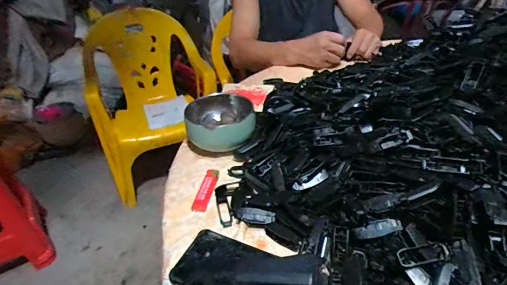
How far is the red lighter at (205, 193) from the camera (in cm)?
47.9
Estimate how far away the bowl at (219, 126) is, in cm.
56.6
